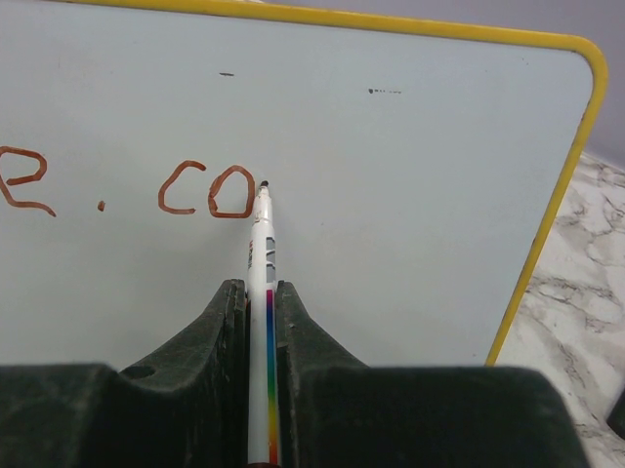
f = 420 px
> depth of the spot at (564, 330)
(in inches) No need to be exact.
Roughly 17 in from the viewpoint.
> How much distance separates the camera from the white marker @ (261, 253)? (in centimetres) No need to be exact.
The depth is 15 cm.
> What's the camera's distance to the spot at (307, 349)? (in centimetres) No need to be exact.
Depth: 9 cm.
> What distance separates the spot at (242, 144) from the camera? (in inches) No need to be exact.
Somewhere near 7 in.
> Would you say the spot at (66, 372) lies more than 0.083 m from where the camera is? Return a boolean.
False
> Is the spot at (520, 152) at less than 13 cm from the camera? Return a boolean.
False
